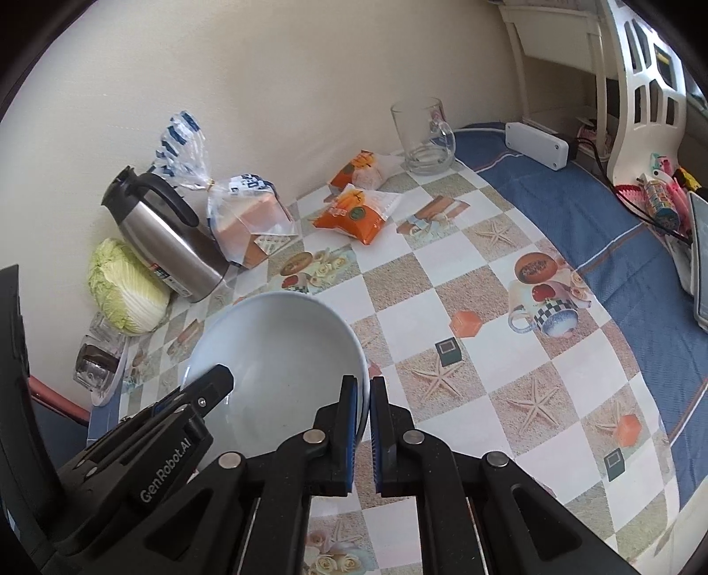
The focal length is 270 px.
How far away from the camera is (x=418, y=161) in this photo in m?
0.389

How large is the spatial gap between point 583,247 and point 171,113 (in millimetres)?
655

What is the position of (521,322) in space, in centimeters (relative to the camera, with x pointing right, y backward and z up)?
(15.3, -22.3, -1.0)

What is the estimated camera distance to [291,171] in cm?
45.8

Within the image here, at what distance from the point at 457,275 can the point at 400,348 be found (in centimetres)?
10.1

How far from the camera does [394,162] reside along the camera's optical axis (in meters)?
0.404

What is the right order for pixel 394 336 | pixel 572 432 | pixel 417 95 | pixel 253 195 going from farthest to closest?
pixel 417 95 → pixel 253 195 → pixel 394 336 → pixel 572 432

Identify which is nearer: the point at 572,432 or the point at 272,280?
the point at 572,432

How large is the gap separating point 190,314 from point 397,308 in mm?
385

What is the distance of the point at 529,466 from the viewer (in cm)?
15.9

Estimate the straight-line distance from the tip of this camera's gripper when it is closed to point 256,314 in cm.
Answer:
8.4

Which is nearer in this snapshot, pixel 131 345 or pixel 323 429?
pixel 323 429

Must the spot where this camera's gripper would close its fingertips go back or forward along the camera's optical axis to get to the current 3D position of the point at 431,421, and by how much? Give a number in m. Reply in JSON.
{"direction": "forward", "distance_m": 0.083}

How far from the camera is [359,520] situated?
184 mm

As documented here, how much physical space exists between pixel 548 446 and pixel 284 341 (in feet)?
0.723

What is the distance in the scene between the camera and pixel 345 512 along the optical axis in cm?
19.2

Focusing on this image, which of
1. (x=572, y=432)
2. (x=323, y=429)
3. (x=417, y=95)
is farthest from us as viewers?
(x=417, y=95)

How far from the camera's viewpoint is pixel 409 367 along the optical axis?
24.6cm

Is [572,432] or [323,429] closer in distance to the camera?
[323,429]

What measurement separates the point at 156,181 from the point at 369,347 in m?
0.375

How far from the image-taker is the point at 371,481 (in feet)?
0.662

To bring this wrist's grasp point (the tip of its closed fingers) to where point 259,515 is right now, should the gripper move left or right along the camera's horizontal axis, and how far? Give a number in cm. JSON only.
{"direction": "left", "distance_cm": 2.3}

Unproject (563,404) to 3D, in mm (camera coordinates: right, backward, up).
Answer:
(172, -172, -78)

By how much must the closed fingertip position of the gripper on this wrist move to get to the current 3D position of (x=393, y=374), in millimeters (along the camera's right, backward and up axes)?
(31, -118, -22)

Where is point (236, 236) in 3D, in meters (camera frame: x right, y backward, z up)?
(-0.176, -0.352, 0.108)

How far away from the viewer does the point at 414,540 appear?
156 millimetres

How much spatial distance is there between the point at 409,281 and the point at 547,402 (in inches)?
7.46
